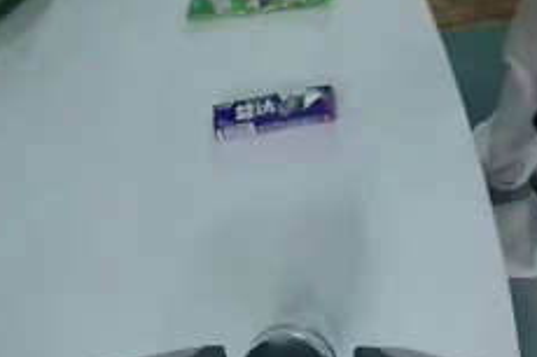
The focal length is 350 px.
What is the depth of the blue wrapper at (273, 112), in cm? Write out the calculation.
Physical size ≈ 7.4 cm
Endpoints: (214, 123), (334, 102)
Size in the image = √((334 - 214)² + (123 - 102)²) = 122 px
Depth = focal length × physical size / size in the image = 350 × 7.4 / 122 = 21.2 cm
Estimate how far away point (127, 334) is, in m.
0.189
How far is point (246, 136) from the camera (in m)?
0.215
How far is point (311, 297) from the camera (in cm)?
18.4
